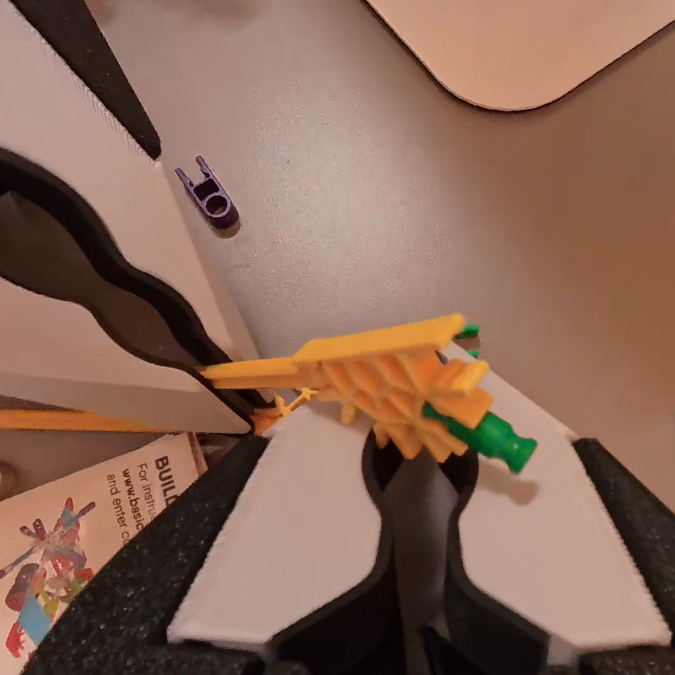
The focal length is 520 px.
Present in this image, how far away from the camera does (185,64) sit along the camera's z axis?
20.6 centimetres

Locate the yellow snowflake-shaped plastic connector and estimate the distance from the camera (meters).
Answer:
[397, 399], 0.081 meters

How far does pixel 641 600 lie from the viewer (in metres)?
0.06

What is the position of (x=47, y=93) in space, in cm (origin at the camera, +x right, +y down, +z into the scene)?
(-5.4, -4.6, 11.9)

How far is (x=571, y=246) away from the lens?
0.523 ft

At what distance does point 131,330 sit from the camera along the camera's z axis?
175 mm

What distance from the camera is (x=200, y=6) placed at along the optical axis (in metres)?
0.21

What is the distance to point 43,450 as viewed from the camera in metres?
0.17

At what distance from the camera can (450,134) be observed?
18.0 cm

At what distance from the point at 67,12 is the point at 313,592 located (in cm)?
12.1

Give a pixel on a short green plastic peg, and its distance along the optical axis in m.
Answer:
[485,433], 0.077 m

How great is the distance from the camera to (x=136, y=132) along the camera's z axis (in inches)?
5.06

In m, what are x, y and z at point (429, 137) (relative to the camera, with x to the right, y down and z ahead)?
(0.033, -0.065, 0.181)

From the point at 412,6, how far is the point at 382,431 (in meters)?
0.17
